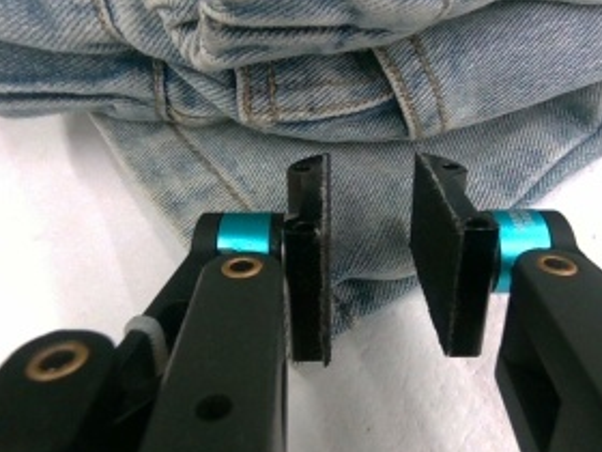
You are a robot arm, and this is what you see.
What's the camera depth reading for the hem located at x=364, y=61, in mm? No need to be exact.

107

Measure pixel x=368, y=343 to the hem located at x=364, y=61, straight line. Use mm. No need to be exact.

67

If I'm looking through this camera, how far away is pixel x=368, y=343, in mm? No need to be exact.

113

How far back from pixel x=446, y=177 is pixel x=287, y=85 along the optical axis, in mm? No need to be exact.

21

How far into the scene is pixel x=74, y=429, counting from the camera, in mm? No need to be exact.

47

